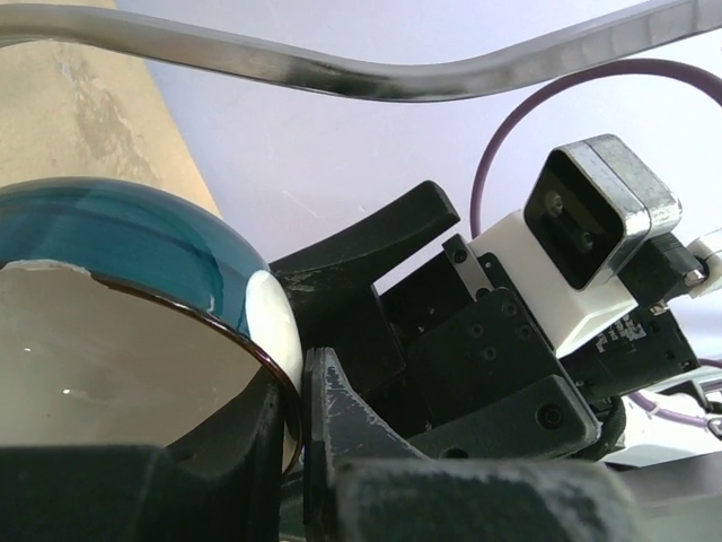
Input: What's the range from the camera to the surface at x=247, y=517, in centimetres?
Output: It's roughly 7.1 cm from the lens.
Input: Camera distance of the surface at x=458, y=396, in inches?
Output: It's roughly 7.3 in from the lens.
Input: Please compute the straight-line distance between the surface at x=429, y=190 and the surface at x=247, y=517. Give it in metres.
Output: approx 0.157 m
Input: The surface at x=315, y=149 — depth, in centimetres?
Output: The depth is 59.8 cm.
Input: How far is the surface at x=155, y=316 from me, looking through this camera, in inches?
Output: Somewhere near 5.7 in.
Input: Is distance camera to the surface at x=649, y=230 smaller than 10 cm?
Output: no
